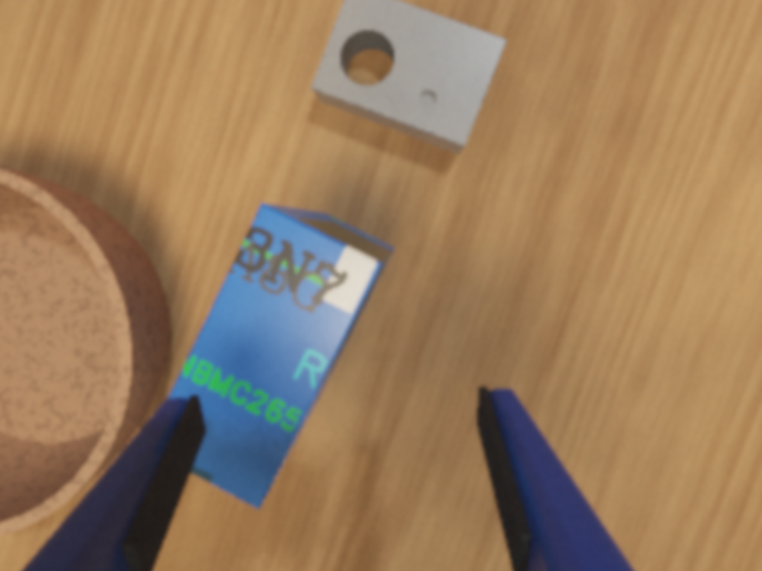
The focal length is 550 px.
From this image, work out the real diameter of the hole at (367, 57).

Roughly 24 mm.

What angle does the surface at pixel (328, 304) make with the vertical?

Roughly 90 deg.

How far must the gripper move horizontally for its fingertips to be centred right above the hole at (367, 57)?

Roughly 112 mm.

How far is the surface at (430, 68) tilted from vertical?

Roughly 90 deg.

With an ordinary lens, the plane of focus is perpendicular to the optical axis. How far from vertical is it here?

Roughly 83 deg.

